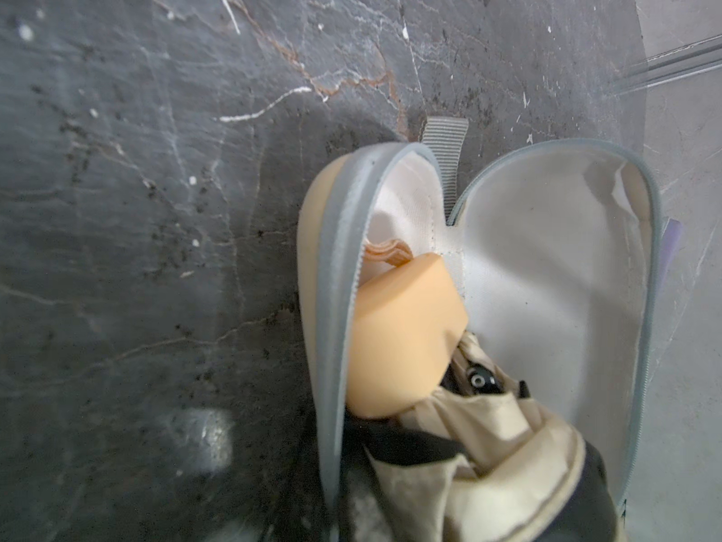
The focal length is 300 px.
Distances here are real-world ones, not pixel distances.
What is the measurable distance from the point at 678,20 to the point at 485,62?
2.097ft

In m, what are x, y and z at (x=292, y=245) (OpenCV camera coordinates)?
(-0.022, -0.007, 0.092)

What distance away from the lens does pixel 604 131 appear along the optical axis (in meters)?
0.379

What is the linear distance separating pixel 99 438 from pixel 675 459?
0.777 metres

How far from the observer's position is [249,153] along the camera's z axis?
8.1 centimetres

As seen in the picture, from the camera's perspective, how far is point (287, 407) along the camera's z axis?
3.73 inches

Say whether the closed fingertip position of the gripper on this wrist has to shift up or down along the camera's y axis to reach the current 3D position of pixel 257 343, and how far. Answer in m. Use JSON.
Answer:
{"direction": "up", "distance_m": 0.027}

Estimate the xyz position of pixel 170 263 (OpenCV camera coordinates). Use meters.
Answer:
(-0.046, -0.002, 0.069)

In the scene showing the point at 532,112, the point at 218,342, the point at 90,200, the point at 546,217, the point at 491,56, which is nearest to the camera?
the point at 90,200

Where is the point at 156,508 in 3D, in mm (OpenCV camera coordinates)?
(-49, 53, 70)

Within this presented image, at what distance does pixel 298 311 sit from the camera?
9.5cm

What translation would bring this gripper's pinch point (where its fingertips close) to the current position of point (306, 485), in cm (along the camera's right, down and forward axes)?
(-0.3, -0.2, -2.7)

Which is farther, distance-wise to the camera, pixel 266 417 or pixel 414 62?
pixel 414 62

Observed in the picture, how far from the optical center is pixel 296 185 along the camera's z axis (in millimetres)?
92

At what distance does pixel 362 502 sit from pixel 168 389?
1.99 inches

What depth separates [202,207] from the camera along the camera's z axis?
7.3cm

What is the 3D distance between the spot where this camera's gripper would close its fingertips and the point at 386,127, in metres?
0.104

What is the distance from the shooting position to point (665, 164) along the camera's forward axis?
1.977 ft

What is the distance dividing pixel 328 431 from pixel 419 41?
0.476ft

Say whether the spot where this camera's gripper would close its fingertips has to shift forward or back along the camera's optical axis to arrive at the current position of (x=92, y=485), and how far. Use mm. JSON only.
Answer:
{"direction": "back", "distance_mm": 35}

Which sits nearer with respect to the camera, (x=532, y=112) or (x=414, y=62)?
(x=414, y=62)

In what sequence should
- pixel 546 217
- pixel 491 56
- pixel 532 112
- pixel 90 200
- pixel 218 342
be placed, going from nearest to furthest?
1. pixel 90 200
2. pixel 218 342
3. pixel 546 217
4. pixel 491 56
5. pixel 532 112

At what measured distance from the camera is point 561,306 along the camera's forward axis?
0.498 ft

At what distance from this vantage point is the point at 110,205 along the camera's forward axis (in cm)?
6.0

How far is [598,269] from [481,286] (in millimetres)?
47

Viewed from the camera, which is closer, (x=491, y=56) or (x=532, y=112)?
(x=491, y=56)

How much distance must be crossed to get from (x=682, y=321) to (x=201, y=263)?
75.7 cm
